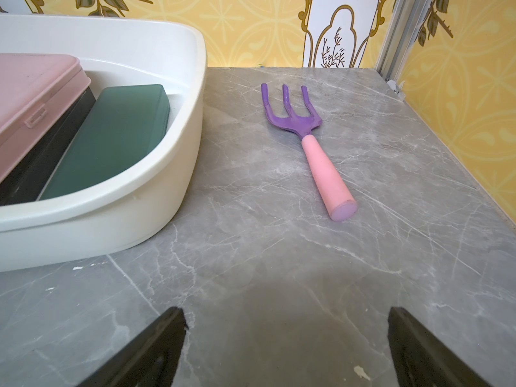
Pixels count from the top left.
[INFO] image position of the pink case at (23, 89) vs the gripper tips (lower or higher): Higher.
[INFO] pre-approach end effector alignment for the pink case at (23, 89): Left 23.5 centimeters / up 7.9 centimeters.
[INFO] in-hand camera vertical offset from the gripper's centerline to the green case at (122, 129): Up 4.5 centimeters.
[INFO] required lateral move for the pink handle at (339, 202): Right.
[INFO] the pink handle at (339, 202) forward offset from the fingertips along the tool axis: 10.6 centimeters.
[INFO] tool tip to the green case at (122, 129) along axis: 15.9 centimeters.
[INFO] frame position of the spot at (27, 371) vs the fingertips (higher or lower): Lower.
